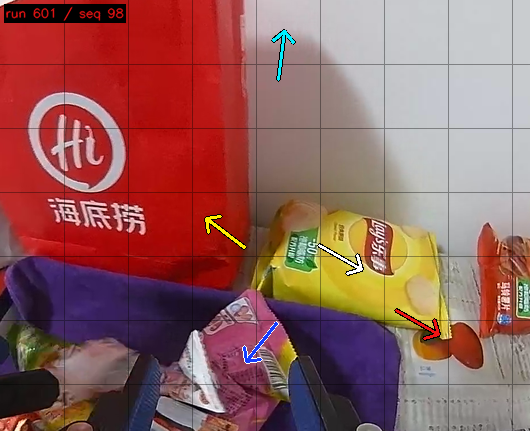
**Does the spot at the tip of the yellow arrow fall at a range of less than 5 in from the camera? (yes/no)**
No

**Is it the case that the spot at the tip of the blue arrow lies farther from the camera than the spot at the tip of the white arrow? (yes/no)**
No

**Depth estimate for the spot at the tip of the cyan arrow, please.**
Around 11.4 in

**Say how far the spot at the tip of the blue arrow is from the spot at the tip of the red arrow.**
Around 7.5 in

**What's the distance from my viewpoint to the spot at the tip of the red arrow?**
Around 11.0 in

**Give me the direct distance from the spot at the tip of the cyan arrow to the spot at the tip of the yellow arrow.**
Around 7.3 in

